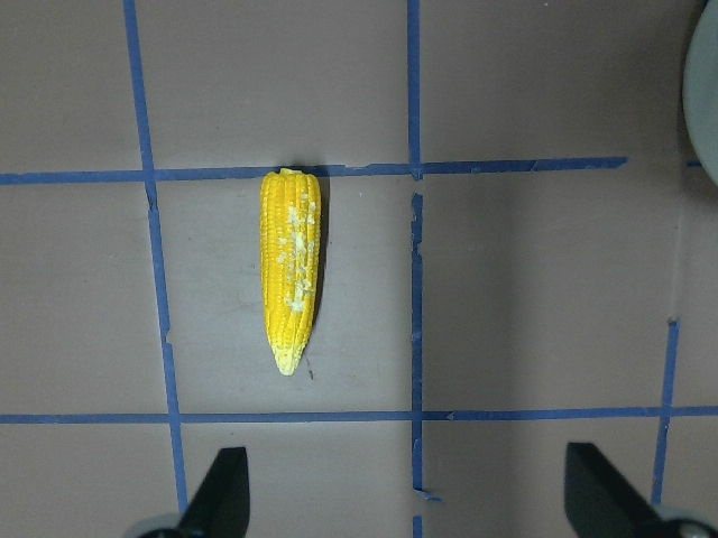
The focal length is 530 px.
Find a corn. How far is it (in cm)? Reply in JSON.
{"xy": [290, 212], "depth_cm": 42.8}
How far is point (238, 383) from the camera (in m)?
0.515
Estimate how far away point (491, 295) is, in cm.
48.9
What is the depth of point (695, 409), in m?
0.511
